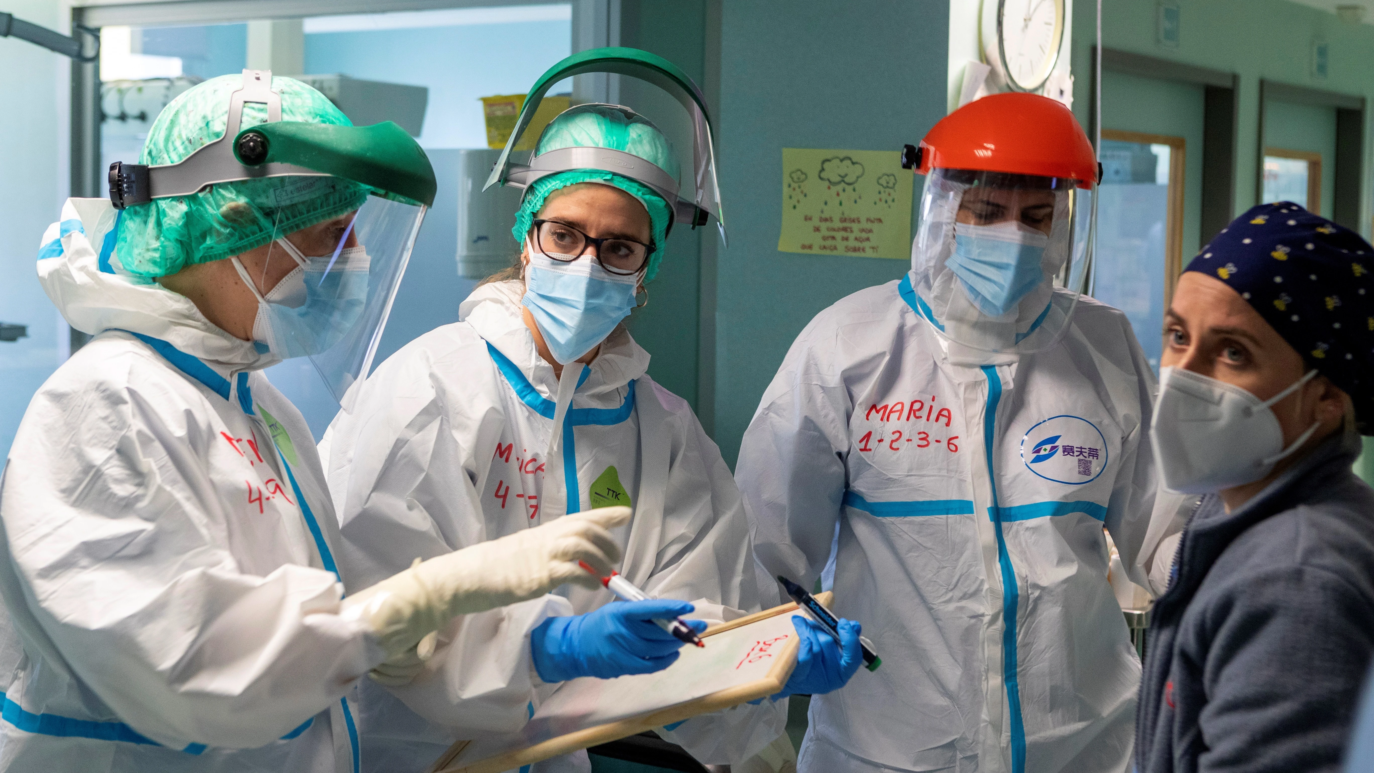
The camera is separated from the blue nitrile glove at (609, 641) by 1.3m.
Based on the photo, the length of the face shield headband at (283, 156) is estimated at 0.3m.
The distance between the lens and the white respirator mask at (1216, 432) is 1.2m.
